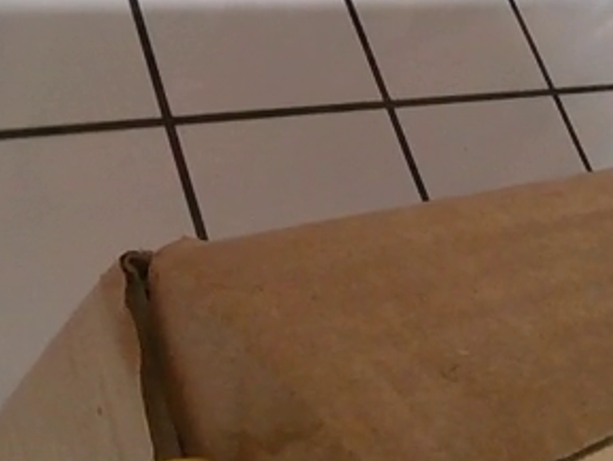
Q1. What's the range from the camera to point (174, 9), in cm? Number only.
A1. 32.4

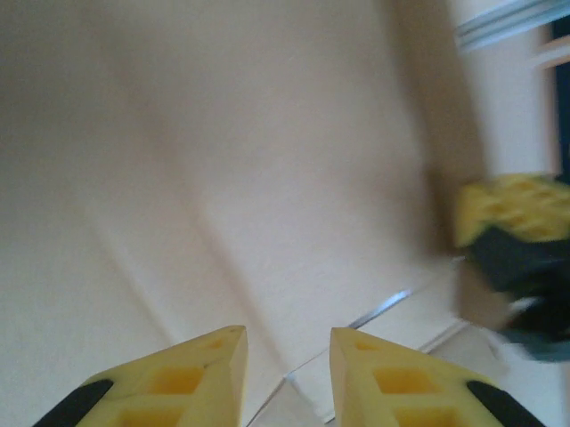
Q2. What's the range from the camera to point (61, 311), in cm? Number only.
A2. 15.5

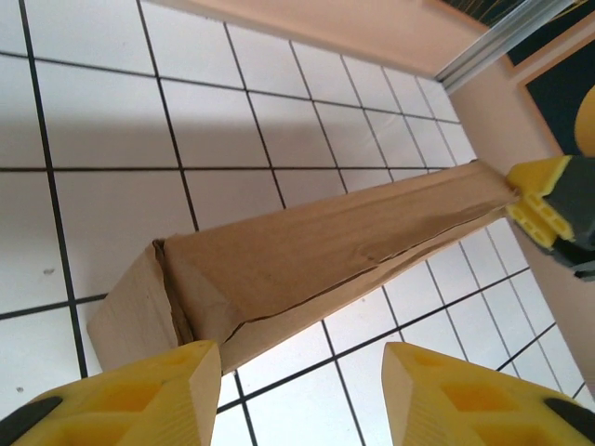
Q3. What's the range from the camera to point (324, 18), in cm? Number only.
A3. 53.3

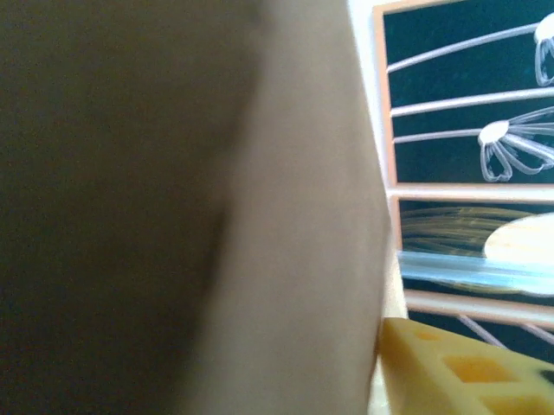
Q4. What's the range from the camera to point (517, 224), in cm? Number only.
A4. 61.8

